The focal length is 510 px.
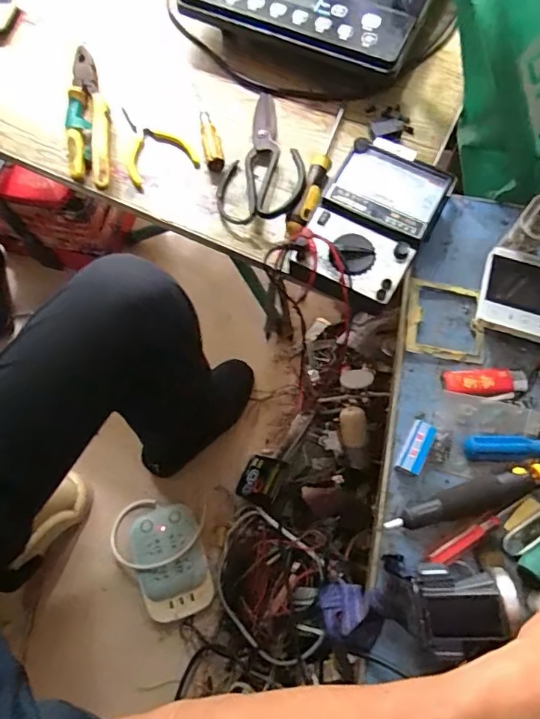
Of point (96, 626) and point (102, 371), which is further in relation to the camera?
point (96, 626)

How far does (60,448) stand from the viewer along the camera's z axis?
0.521 m

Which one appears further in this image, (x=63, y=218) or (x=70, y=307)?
(x=63, y=218)

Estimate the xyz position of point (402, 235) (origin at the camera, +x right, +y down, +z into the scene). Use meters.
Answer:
(0.133, -0.124, 0.513)

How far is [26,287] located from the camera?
3.555 feet

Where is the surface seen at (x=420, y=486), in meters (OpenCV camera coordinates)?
(0.144, 0.121, 0.490)

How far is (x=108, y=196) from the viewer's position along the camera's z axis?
1.905ft

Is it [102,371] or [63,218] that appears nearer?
[102,371]

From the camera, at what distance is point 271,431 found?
0.967 meters

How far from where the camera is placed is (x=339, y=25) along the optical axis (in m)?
0.584

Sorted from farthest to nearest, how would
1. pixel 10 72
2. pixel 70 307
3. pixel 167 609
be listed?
pixel 10 72
pixel 167 609
pixel 70 307

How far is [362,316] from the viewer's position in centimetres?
92.6

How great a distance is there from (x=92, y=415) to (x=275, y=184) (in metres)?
0.324

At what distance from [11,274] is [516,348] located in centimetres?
98.0

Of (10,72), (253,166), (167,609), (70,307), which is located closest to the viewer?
(70,307)

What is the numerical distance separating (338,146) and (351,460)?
1.455 feet

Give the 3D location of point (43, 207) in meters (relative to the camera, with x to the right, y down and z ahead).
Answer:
(-0.383, -0.257, 0.866)

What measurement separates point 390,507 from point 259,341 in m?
0.589

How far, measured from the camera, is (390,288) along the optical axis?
0.501 m

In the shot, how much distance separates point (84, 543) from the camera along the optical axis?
0.929 m

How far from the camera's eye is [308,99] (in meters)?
0.627

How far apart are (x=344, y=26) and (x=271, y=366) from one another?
0.595 metres

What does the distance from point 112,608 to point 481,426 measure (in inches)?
27.85
